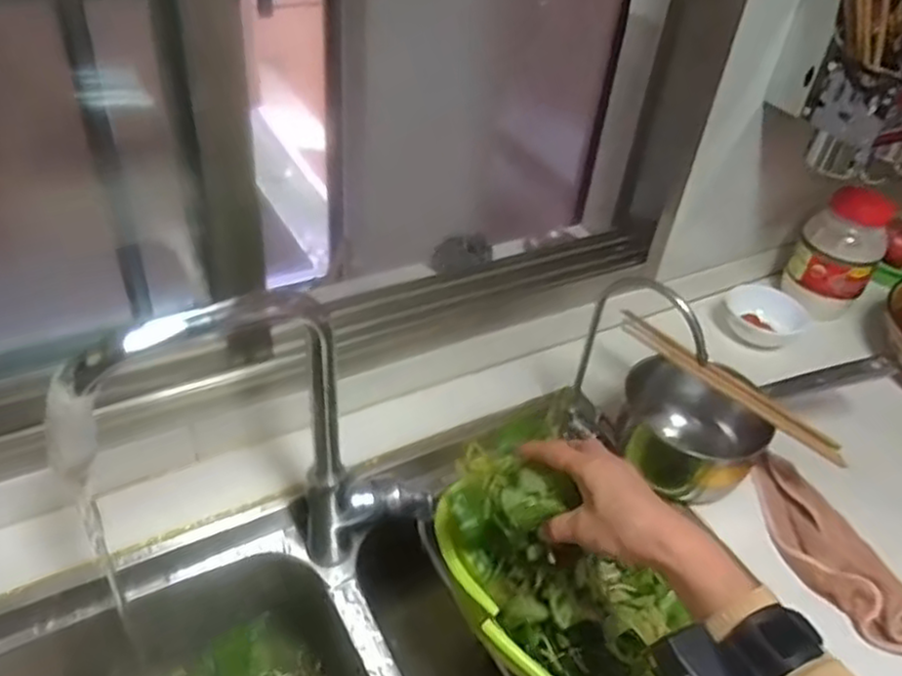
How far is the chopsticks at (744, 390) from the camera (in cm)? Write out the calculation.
Edges: (622, 320), (844, 459)
Physical size ≈ 29.3 cm
Size in the image = √((844 - 622)² + (459 - 320)²) = 262 px
Focal length ≈ 720 px
Depth = focal length × physical size / size in the image = 720 × 29.3 / 262 = 80.5 cm
